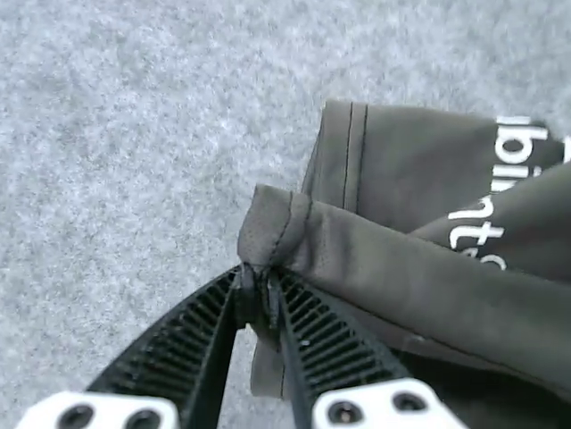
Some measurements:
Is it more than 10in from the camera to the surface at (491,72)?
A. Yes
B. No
B
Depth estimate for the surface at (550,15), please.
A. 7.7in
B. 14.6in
A
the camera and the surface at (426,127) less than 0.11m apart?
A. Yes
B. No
B
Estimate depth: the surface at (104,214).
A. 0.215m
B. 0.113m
A
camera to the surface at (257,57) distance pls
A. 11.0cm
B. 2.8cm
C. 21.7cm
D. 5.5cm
C
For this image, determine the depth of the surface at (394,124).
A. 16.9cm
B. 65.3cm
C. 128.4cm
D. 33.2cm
A
